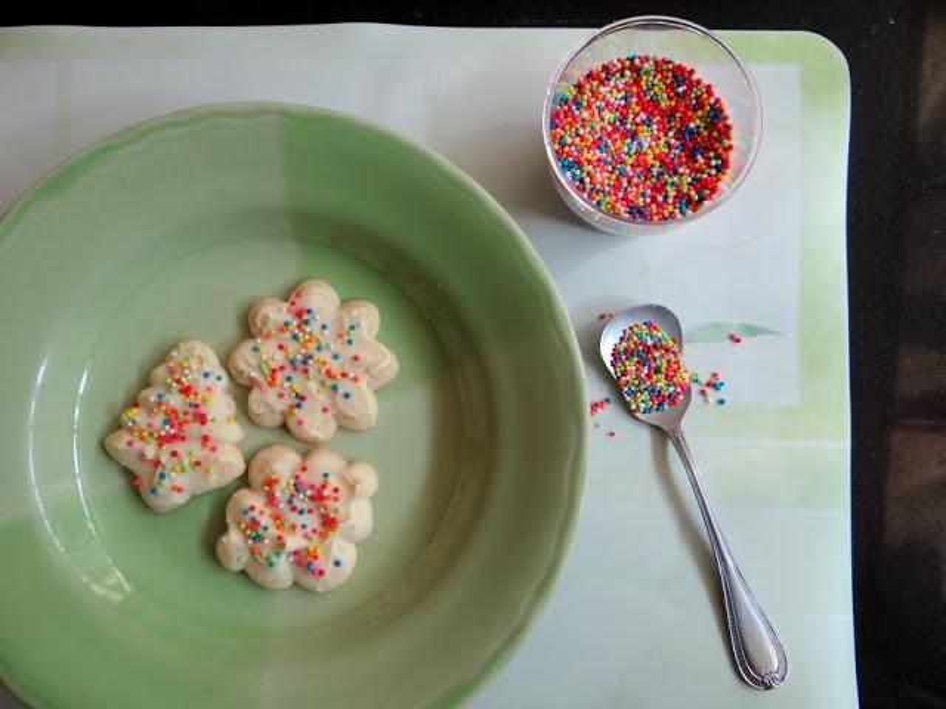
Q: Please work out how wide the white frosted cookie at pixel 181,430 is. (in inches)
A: about 1.5 inches
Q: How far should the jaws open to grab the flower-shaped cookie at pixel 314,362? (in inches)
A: about 1.7 inches
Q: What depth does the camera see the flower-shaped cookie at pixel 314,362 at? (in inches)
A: about 15.1 inches
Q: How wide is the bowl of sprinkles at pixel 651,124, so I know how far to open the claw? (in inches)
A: about 2.6 inches
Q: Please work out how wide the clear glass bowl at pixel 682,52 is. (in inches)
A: about 2.6 inches
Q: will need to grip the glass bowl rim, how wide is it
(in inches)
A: about 2.6 inches
